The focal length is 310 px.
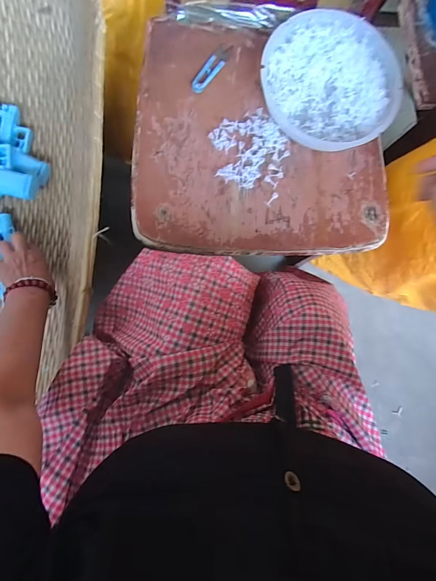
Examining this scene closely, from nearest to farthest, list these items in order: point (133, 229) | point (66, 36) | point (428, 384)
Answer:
point (133, 229), point (66, 36), point (428, 384)

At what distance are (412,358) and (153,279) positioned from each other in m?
0.838

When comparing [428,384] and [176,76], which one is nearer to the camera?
[176,76]

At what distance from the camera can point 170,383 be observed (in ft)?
1.268

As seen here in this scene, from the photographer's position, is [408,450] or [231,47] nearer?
[231,47]

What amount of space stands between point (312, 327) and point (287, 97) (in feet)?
1.215

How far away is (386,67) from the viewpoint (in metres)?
0.501

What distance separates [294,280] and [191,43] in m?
0.416

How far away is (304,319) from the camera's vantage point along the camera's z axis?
412 mm

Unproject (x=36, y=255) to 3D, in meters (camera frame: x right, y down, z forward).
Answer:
(-0.308, -0.059, 0.519)

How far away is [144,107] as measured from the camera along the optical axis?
0.481m

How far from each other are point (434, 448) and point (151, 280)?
0.956 meters

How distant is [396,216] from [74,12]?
673 millimetres

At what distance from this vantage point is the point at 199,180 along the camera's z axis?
1.584 feet

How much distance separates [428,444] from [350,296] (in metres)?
0.471

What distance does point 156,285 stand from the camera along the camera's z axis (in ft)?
1.441

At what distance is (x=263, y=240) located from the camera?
19.15 inches

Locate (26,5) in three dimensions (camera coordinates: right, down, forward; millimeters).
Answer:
(-346, -516, 552)

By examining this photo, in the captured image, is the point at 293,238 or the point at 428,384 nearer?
the point at 293,238

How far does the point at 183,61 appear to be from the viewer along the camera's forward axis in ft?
1.603

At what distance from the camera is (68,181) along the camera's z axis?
0.601m

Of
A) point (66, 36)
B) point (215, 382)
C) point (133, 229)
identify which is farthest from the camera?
point (66, 36)

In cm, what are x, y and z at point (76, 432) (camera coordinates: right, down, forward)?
(-17.8, 17.8, 38.4)
